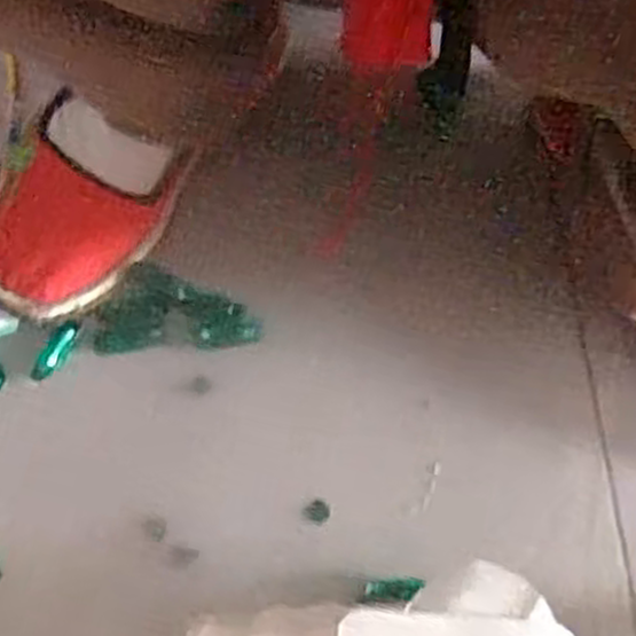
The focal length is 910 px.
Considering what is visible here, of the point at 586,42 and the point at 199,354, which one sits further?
the point at 199,354

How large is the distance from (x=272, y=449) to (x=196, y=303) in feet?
0.27

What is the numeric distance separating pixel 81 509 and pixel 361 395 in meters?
0.14

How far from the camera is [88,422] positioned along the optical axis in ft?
1.44

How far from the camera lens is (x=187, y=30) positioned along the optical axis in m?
0.42

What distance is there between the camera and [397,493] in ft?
1.46

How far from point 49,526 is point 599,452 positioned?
10.22 inches

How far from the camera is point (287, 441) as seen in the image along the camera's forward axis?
17.55 inches

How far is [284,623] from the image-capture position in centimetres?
38.7

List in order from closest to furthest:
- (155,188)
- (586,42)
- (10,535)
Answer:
(586,42) → (10,535) → (155,188)

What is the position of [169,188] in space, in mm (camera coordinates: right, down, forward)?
(-76, -66, 456)

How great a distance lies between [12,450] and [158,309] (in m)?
0.10

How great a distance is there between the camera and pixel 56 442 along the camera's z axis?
17.01 inches

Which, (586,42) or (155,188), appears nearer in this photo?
(586,42)

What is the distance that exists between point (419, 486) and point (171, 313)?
0.14 meters

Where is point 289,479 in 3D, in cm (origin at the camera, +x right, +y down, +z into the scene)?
(-1.5, 7.5, 44.0)

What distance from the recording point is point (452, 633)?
14.88 inches

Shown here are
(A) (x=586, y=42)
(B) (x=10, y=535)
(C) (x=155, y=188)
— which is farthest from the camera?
(C) (x=155, y=188)

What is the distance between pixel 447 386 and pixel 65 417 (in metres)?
0.19

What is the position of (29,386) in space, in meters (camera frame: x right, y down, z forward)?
(-0.143, 0.034, 0.441)

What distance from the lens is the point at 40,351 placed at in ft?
1.46

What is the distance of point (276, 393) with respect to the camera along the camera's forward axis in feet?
1.49

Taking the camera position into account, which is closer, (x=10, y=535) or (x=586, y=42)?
(x=586, y=42)
